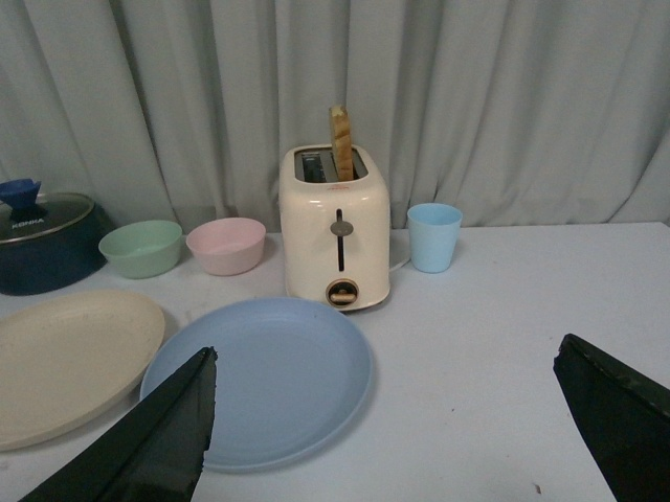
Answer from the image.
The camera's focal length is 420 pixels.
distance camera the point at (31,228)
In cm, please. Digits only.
56.3
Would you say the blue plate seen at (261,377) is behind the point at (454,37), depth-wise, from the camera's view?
no
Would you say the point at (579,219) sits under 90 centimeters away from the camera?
yes
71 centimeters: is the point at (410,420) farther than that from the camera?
no
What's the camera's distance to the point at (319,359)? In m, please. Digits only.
0.458
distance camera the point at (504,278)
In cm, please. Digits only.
59.6
